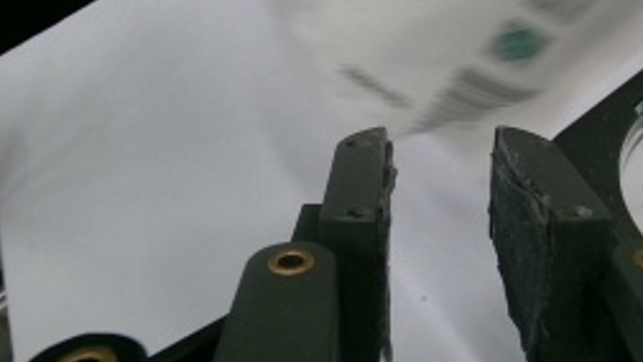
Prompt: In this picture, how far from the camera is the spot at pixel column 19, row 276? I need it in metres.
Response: 0.270 m

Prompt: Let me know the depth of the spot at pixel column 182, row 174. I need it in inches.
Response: 10.6 in

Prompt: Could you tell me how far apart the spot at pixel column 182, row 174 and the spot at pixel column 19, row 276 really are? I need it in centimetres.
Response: 8.3 cm

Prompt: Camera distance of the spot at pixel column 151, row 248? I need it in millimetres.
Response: 250 mm

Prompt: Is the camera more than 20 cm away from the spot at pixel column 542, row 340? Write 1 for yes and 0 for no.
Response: 0

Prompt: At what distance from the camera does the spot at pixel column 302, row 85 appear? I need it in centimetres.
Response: 27.8 cm

